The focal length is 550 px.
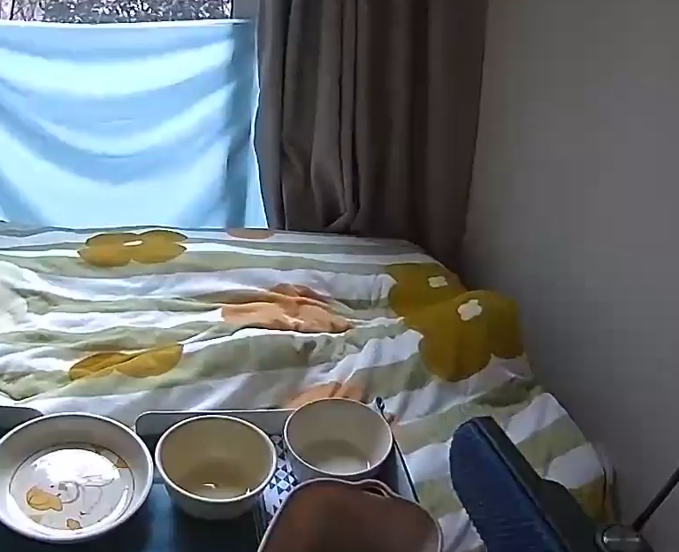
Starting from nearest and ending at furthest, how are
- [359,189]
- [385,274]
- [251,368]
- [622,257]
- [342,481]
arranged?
1. [342,481]
2. [251,368]
3. [622,257]
4. [385,274]
5. [359,189]

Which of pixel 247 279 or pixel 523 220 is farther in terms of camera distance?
pixel 523 220

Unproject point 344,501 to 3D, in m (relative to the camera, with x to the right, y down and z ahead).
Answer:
(0.011, 0.204, 0.469)

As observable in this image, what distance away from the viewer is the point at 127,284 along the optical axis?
1.16 meters

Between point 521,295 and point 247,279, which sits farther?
point 521,295

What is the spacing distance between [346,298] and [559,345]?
0.57 m

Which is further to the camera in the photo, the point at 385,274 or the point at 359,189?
the point at 359,189

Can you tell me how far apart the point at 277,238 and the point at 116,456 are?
96.8 centimetres

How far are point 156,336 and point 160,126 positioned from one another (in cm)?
78.1

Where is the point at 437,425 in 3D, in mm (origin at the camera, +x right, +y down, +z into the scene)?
(174, 253, 900)

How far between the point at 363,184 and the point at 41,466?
49.17 inches

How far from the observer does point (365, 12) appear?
4.390 feet

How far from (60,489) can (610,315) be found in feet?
3.67

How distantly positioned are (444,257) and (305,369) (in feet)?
3.17

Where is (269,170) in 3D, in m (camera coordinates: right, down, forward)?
(-0.204, -0.314, 1.584)

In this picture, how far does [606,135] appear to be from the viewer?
1106mm

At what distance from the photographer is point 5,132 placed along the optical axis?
1327mm

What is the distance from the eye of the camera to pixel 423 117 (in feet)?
5.29

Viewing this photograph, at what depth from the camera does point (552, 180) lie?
52.07 inches

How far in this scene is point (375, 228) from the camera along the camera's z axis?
1.68m

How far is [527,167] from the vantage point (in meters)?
1.43

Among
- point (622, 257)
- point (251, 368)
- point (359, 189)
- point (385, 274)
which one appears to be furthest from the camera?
point (359, 189)

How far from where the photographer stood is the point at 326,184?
1.57 m
